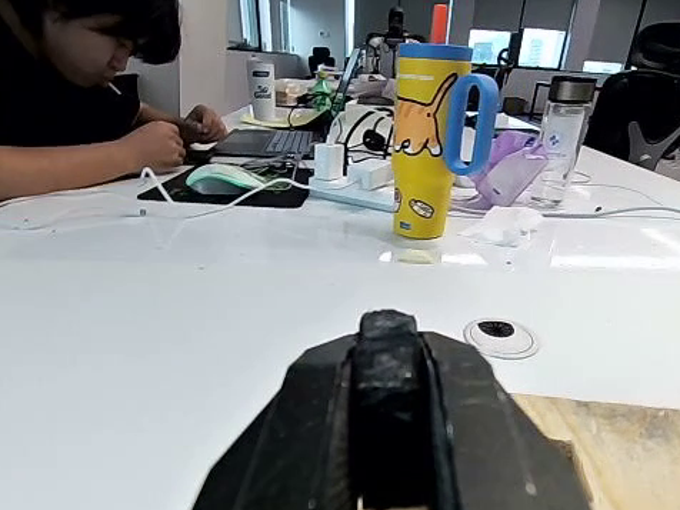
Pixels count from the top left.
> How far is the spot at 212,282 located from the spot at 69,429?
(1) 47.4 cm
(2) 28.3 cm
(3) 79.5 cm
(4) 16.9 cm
4
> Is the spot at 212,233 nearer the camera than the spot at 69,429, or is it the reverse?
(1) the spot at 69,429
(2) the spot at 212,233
1
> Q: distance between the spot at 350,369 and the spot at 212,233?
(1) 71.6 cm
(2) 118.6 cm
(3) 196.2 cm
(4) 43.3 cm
4
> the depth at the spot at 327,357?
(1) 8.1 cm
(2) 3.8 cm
1
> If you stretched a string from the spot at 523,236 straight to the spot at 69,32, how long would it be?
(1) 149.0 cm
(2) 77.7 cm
2
